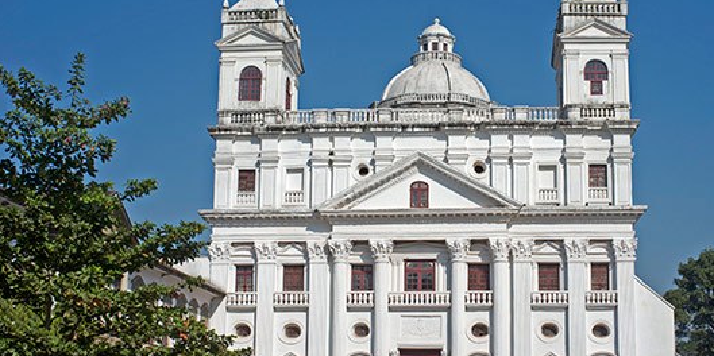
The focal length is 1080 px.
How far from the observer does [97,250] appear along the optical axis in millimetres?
24808

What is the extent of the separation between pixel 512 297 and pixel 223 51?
1951cm

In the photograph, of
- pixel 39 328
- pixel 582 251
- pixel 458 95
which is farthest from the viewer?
pixel 458 95

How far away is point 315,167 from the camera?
5403cm

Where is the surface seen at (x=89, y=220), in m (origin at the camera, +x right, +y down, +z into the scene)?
(-6.19, 0.99, 25.40)

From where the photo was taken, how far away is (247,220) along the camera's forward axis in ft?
176

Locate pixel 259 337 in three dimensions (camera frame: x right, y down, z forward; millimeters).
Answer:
(-4699, 7754, 52382)

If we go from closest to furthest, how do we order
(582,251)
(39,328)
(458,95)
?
1. (39,328)
2. (582,251)
3. (458,95)

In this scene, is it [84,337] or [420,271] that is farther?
[420,271]

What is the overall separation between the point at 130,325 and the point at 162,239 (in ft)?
7.29

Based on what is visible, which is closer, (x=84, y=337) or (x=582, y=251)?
(x=84, y=337)

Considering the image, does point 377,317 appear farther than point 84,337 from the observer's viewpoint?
Yes

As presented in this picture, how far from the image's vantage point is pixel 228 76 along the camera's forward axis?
55842mm

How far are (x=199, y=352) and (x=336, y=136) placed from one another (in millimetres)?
29404

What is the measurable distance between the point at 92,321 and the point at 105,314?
0.36 m

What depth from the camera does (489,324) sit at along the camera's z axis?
2014 inches

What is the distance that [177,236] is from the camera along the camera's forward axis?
25744 millimetres

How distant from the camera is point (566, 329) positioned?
50.7m

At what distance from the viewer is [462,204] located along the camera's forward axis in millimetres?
51707

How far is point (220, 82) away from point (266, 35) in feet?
11.1

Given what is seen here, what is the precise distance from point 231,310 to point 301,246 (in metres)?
4.67

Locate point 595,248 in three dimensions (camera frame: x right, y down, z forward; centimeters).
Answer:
(1149, 341, 5114)

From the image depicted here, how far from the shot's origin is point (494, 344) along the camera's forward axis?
50.3 metres
